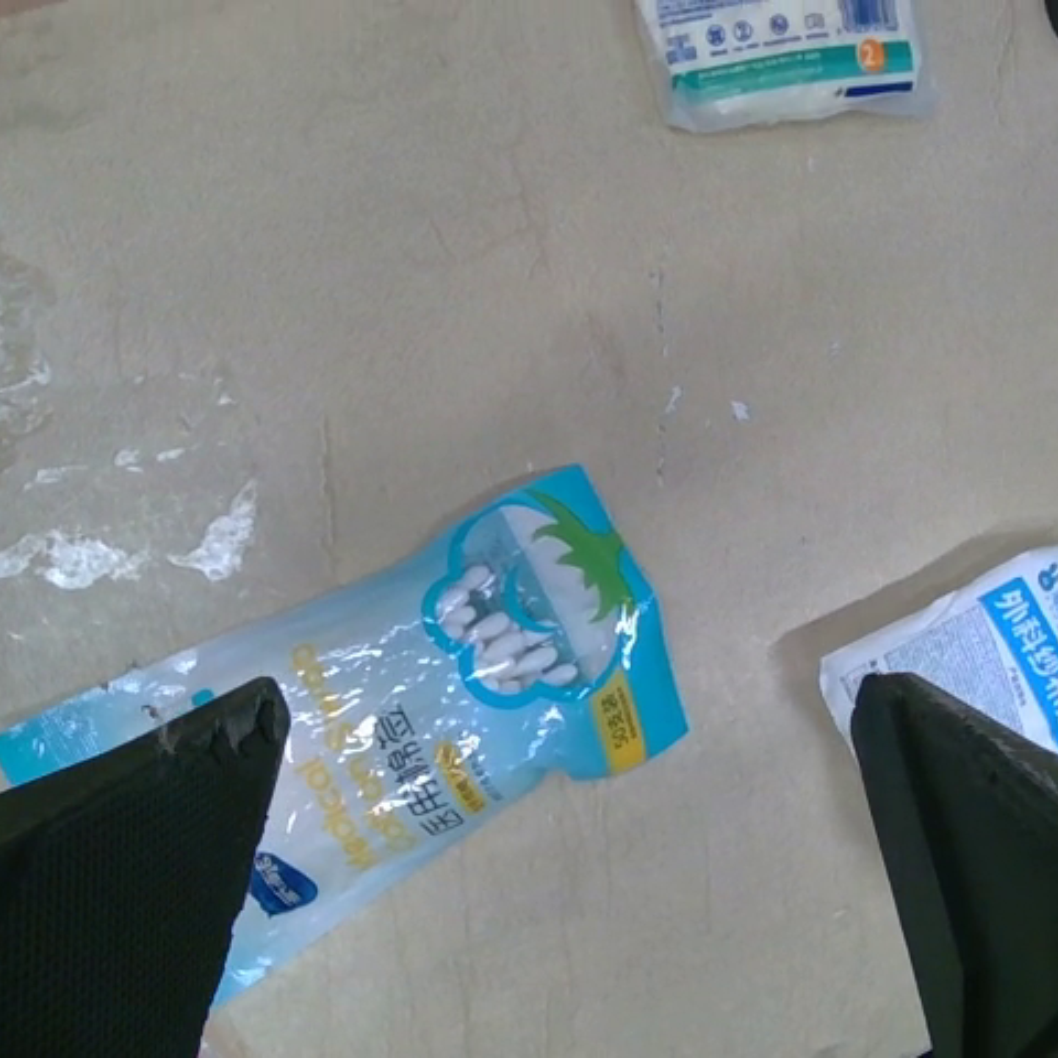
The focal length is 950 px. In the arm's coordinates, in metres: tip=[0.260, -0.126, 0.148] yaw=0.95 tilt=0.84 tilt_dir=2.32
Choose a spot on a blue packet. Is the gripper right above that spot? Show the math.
Blue packet: pixel (470, 673)
Going straight down, the gripper lands at: (510, 623)
Gap right in the picture ≈ -0.011 m
Gap up in the picture ≈ -0.014 m
Picture right, in the arm's axes = (cos(yaw), sin(yaw)) = (cos(0.95), sin(0.95)) = (0.582, 0.813)
Picture up, in the arm's axes = (-sin(yaw), cos(yaw)) = (-0.813, 0.582)
Move = gap right × picture right + gap up × picture up = -0.011 × (0.582, 0.813) + (-0.014) × (-0.813, 0.582) = (0.005, -0.017) m
New position = tip + move = (0.260, -0.126) + (0.005, -0.017) = (0.265, -0.143) m
Distance to move = √(0.005² + (-0.017)²) = 0.018 m
Lined up (within 0.02 m)? 0.018 < 0.02, so yes
